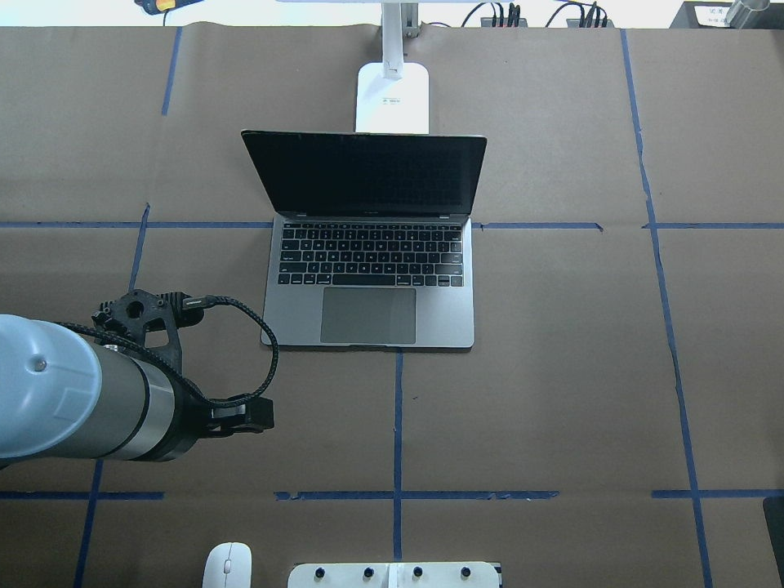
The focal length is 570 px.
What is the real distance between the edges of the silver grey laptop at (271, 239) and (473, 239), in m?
0.31
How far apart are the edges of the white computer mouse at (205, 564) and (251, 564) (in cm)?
5.6
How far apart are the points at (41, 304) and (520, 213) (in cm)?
73.8
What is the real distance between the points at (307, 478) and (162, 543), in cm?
19.8
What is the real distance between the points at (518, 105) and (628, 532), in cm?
68.4
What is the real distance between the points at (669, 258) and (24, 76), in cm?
112.0
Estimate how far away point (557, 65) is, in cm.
101.4
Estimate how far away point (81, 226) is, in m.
0.89
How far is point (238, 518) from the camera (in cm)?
74.2
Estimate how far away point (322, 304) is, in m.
0.84
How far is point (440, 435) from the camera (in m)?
0.79
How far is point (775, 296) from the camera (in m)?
0.86
